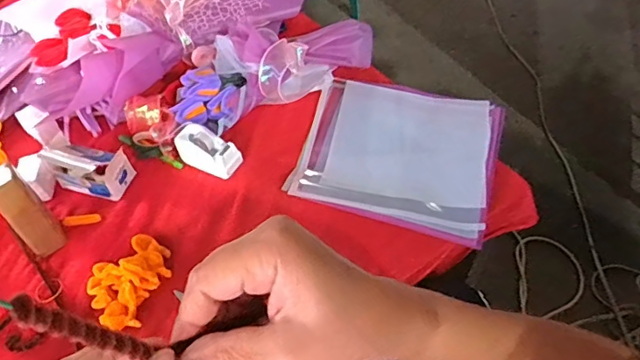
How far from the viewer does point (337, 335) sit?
239mm

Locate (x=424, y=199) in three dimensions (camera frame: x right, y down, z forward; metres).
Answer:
(0.152, 0.028, 0.744)

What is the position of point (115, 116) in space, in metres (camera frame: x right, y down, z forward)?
(-0.358, -0.112, 0.867)

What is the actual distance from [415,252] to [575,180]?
0.909 metres

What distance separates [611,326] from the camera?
1147mm

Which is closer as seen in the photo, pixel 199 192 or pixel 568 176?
pixel 199 192

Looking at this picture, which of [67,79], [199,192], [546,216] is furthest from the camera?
[546,216]

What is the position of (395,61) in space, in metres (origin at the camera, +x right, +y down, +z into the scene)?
(0.279, -0.439, 1.896)

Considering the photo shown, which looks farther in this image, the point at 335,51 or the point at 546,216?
the point at 546,216

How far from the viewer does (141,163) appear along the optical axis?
2.678 feet

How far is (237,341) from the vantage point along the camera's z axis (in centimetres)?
24.2

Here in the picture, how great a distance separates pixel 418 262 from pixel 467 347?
41.8 cm

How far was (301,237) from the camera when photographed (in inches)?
9.71

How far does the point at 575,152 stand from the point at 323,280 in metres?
1.447

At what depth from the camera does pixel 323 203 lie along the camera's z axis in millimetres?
749

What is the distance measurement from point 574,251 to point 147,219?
3.308 ft

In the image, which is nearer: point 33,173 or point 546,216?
point 33,173

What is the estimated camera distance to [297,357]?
0.235 metres

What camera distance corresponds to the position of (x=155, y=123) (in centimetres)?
82.2

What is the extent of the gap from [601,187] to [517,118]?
11.30 inches

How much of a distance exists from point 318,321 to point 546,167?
1.325 metres

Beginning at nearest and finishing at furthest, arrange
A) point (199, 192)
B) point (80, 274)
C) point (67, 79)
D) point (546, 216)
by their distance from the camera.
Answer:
point (80, 274), point (199, 192), point (67, 79), point (546, 216)

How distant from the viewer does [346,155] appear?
2.675 ft
